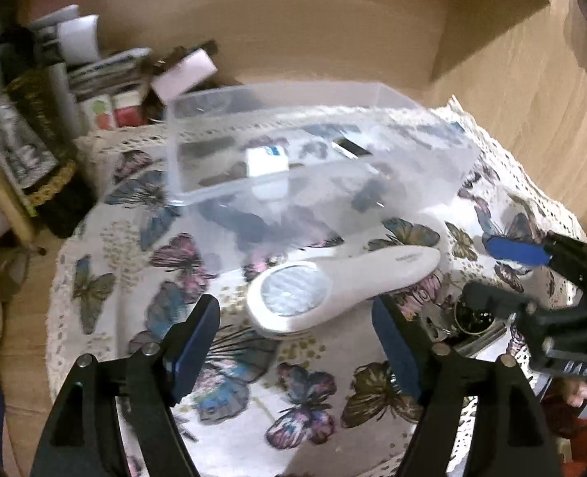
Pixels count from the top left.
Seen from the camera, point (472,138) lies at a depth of 13.7 in.
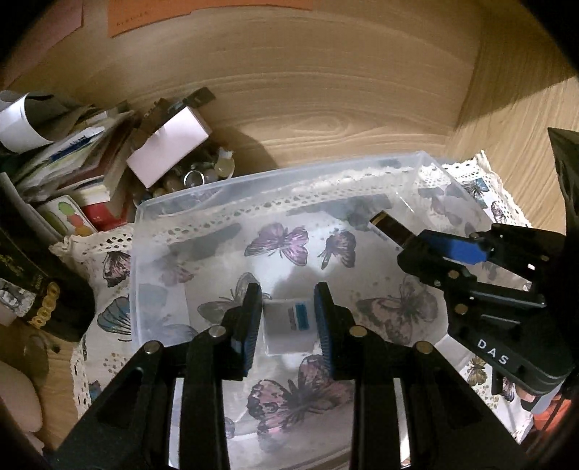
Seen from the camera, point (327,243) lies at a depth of 7.9 in.
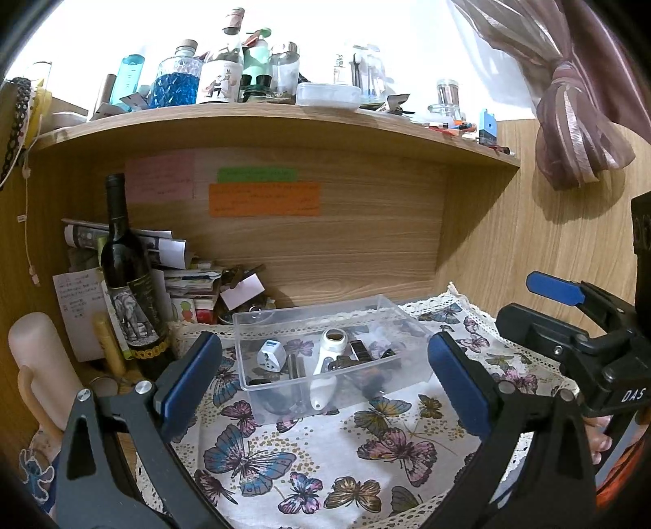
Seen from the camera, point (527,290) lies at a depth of 13.5 in.
